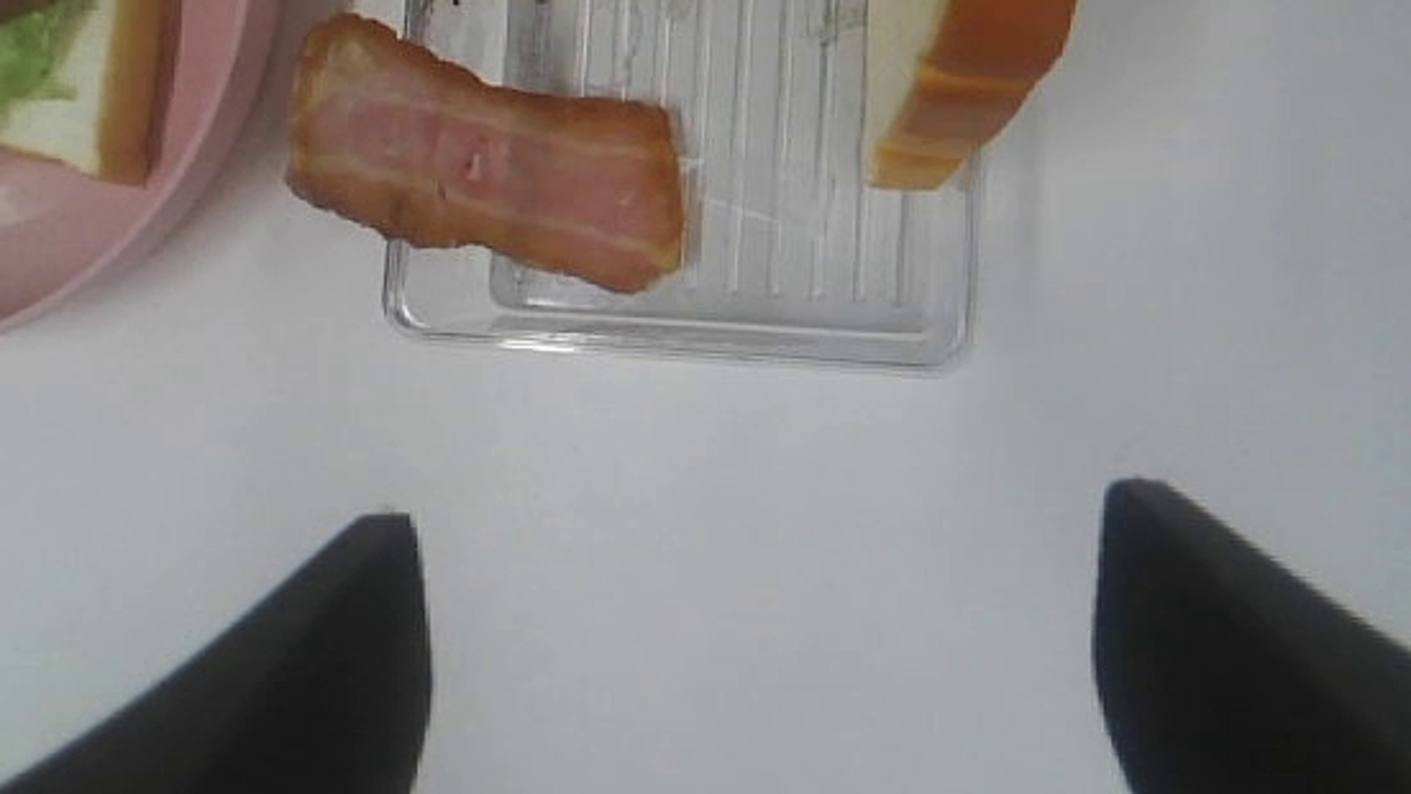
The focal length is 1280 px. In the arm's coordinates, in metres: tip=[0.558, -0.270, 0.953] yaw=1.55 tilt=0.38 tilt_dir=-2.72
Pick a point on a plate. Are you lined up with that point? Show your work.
Plate: at (16, 231)
Where the gripper would land: (874, 394)
Error right in the image ≈ -0.233 m
Error up in the image ≈ 0.038 m
Image right, in the arm's axes = (cos(yaw), sin(yaw)) = (cos(1.55), sin(1.55)) = (0.021, 1.000)
Image up, in the arm's axes = (-sin(yaw), cos(yaw)) = (-1.000, 0.021)
Move = error right × image right + error up × image up = -0.233 × (0.021, 1.000) + 0.038 × (-1.000, 0.021) = (-0.043, -0.232) m
Goal = tip + move = (0.558, -0.270) + (-0.043, -0.232) = (0.515, -0.502) m
Distance to move = √((-0.043)² + (-0.232)²) = 0.236 m
Lined up (within 0.02 m)? 0.236 ≥ 0.02, so no
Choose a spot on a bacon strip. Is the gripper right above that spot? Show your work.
Bacon strip: at (411, 147)
Where the gripper would land: (874, 394)
Error right in the image ≈ -0.100 m
Error up in the image ≈ 0.058 m
Image right, in the arm's axes = (cos(yaw), sin(yaw)) = (cos(1.55), sin(1.55)) = (0.021, 1.000)
Image up, in the arm's axes = (-sin(yaw), cos(yaw)) = (-1.000, 0.021)
Move = error right × image right + error up × image up = -0.100 × (0.021, 1.000) + 0.058 × (-1.000, 0.021) = (-0.060, -0.099) m
Goal = tip + move = (0.558, -0.270) + (-0.060, -0.099) = (0.498, -0.369) m
Distance to move = √((-0.060)² + (-0.099)²) = 0.116 m
Lined up (within 0.02 m)? 0.116 ≥ 0.02, so no
